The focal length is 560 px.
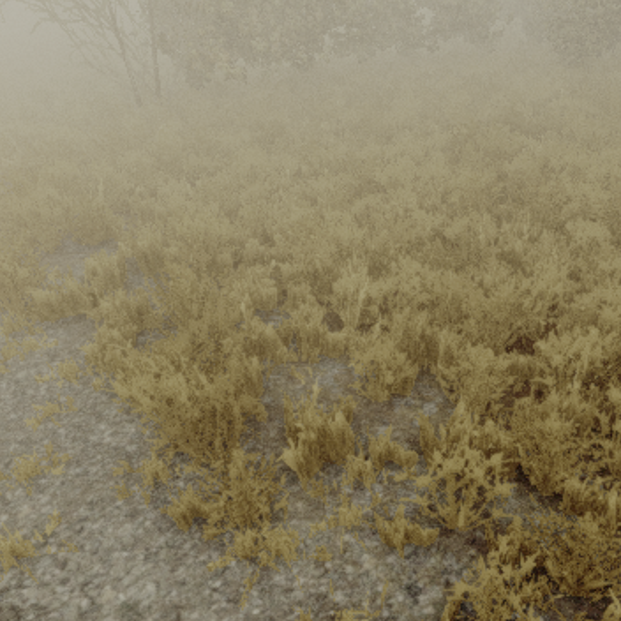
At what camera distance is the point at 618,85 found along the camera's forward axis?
13482mm

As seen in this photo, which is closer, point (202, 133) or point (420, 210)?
point (420, 210)

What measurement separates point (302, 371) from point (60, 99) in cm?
1408

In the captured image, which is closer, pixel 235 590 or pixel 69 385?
pixel 235 590

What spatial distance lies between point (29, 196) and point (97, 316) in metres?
2.44

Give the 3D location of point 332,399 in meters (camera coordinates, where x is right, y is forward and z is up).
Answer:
(0.19, 4.35, -0.71)

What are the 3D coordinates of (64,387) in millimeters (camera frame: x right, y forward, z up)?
(-1978, 4994, -680)

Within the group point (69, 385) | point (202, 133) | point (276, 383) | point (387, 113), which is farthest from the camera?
point (387, 113)

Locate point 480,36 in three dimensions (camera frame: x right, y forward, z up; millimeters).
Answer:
(5565, 18932, 8566)

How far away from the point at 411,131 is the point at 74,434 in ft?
28.9

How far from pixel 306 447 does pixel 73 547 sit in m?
1.44

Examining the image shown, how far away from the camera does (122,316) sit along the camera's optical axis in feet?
17.8

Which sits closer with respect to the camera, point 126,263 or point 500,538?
point 500,538

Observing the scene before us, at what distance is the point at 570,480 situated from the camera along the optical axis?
2874 mm

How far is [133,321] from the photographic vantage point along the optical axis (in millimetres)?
5675

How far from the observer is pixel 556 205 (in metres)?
7.15

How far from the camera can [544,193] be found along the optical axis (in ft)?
21.5

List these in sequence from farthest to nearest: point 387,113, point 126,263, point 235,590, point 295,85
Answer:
1. point 295,85
2. point 387,113
3. point 126,263
4. point 235,590

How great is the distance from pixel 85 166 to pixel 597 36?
13.5 metres

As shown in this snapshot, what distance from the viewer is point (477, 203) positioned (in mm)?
7096

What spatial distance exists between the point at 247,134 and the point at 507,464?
388 inches

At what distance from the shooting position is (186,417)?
3504mm

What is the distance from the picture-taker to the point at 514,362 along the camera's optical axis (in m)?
4.46
